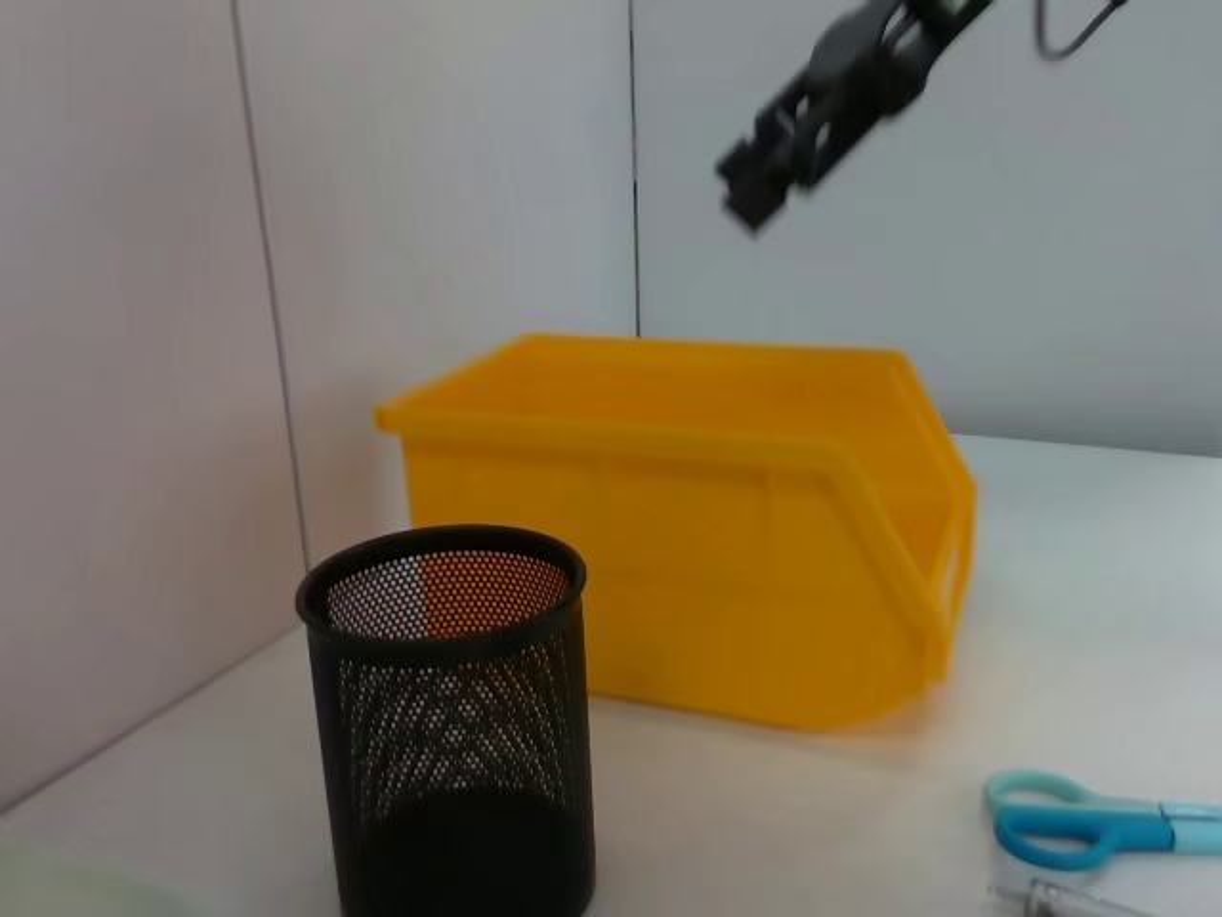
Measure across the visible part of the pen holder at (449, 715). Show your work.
True size ≈ 7.6 cm
Edge pixels: (320, 727), (587, 718)
Size in pixels = √((587 − 320)² + (727 − 718)²) = 267 px
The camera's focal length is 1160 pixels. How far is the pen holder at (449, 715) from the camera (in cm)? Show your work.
Distance from the camera = focal length × true size ÷ size in pixels = 1160 × 7.6 ÷ 267 = 33.0 cm
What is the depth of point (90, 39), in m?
0.40
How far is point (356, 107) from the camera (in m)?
0.53
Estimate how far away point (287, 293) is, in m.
0.51
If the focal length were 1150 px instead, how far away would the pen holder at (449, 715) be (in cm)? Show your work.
Distance from the camera = focal length × true size ÷ size in pixels = 1150 × 7.6 ÷ 267 = 32.7 cm
